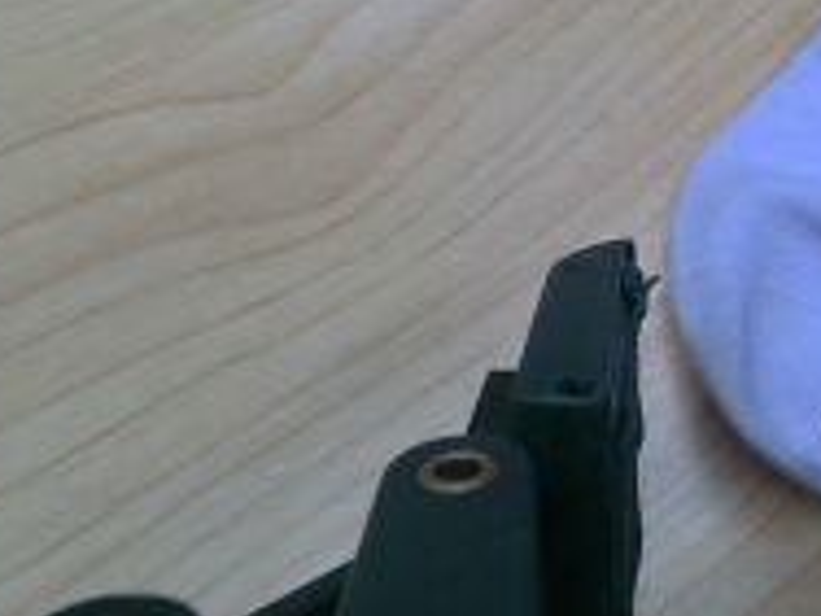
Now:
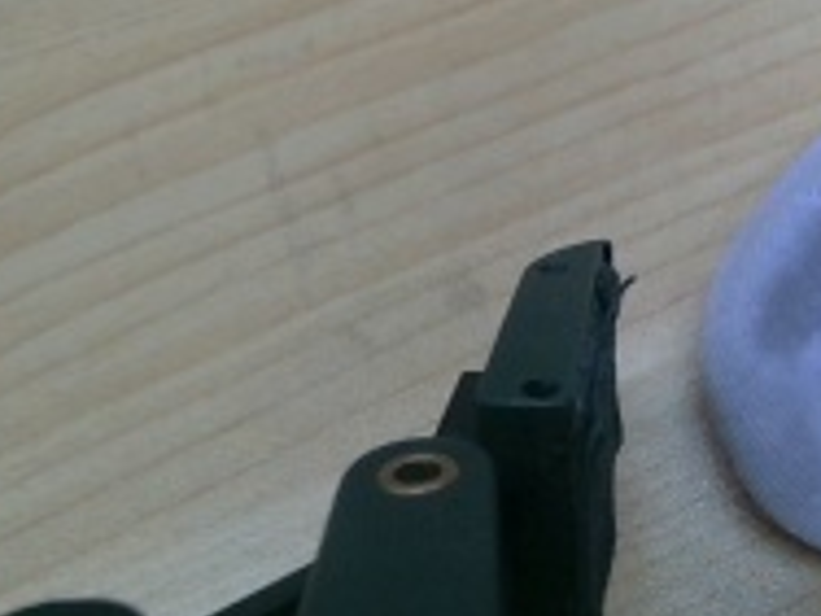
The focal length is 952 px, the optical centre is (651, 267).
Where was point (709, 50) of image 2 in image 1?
out of view
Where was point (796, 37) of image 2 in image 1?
out of view
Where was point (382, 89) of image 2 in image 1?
out of view
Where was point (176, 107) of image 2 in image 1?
out of view
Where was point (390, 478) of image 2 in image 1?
on the gripper
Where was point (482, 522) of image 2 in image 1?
on the gripper
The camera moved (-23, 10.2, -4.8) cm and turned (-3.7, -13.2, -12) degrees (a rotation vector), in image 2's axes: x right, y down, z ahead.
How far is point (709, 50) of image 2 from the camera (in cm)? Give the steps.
In image 1: out of view, so can't triangulate
Depth by eye ≈ 15.4 cm
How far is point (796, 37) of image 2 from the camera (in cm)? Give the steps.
In image 1: out of view, so can't triangulate
Depth by eye ≈ 15.5 cm
